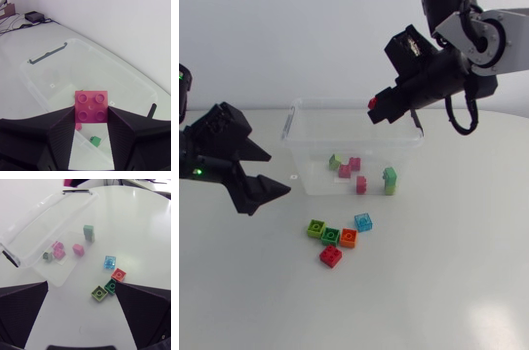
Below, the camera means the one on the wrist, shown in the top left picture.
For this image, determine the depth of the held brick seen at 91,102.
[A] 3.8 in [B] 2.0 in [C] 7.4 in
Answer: [A] 3.8 in
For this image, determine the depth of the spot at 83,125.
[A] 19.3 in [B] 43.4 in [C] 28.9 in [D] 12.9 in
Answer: [D] 12.9 in
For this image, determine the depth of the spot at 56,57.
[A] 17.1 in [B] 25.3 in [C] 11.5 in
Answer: [C] 11.5 in
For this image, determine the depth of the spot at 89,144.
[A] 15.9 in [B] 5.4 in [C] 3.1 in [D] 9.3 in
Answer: [B] 5.4 in
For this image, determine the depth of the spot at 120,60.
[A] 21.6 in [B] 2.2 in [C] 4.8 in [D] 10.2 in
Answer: [A] 21.6 in
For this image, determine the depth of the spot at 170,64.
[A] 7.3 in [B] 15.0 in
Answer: [B] 15.0 in
